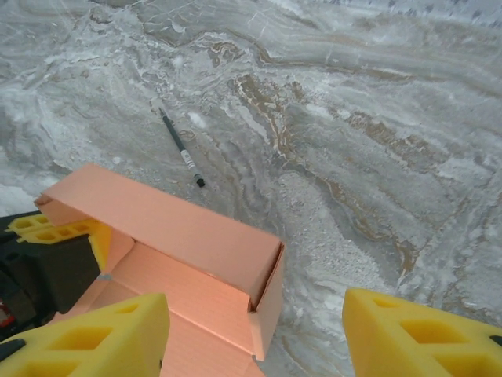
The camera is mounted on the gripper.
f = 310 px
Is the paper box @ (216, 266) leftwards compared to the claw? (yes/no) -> Yes
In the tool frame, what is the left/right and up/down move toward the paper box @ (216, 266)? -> 1.8 cm left and 2.9 cm down
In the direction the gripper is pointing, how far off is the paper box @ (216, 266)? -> Approx. 5.3 cm
